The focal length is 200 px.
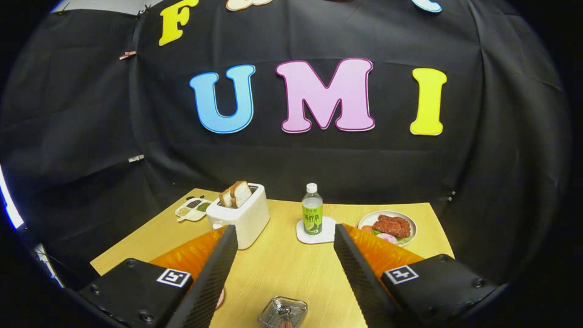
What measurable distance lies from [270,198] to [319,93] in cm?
59.1

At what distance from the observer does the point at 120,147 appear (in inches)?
33.09

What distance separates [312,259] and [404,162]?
55.7 centimetres

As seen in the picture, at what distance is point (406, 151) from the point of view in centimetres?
70.5

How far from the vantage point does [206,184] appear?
1014mm

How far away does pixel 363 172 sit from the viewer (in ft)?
2.570

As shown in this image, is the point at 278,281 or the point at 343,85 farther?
the point at 343,85

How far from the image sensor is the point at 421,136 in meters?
0.664

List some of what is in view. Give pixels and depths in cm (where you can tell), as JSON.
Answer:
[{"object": "small tray", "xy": [192, 208], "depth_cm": 79.4}, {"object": "wire holder", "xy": [283, 312]}, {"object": "toaster", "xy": [240, 214], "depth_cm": 52.4}, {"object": "coaster", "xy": [328, 233], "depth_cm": 60.0}]

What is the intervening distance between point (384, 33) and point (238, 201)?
2.789ft

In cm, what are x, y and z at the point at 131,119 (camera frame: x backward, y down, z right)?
(-89.9, -29.1, -97.9)

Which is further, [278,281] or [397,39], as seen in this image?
[397,39]

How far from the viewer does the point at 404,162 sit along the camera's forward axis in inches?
28.65

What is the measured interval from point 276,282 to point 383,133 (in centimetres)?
67.5

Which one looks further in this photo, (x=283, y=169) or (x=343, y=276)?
(x=283, y=169)

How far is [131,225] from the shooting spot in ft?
2.827

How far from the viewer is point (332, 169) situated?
80.8 centimetres

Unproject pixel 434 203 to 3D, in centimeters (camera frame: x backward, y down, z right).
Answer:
(-78.1, 23.7, 70.7)
